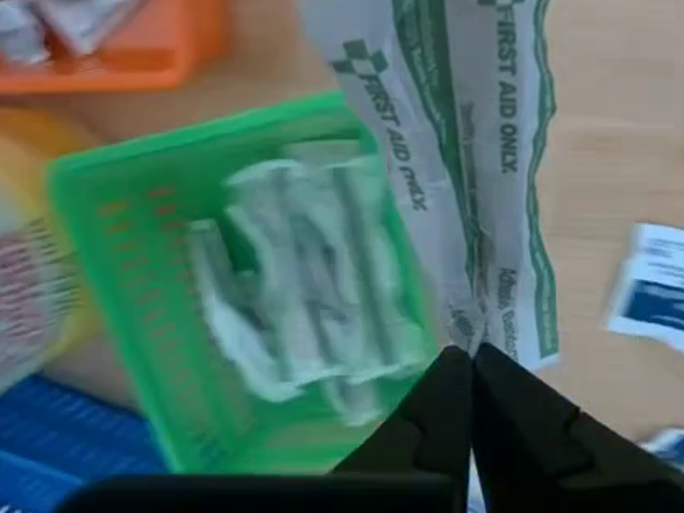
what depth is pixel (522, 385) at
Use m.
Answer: It's roughly 0.079 m from the lens.
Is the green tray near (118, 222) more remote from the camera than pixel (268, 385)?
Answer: no
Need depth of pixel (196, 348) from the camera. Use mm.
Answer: I'd estimate 234 mm.
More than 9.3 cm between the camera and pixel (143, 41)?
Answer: yes
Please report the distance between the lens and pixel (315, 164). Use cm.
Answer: Maybe 20.3 cm.
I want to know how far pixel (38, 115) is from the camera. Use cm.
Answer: About 22.1 cm from the camera.
